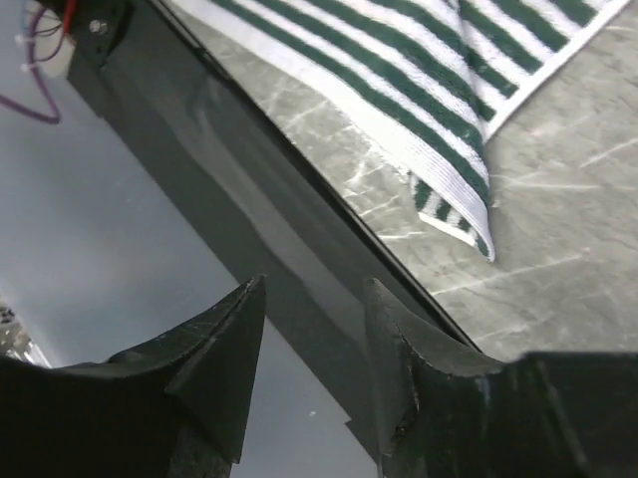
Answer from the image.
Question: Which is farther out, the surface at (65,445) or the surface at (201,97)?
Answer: The surface at (201,97)

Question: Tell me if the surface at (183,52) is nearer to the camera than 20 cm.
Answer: No

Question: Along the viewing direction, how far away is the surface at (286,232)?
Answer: 31.8 cm

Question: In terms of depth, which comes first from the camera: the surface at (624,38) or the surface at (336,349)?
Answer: The surface at (624,38)

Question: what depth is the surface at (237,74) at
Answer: 31.0 cm

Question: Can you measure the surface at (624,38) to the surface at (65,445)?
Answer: 26.6 cm

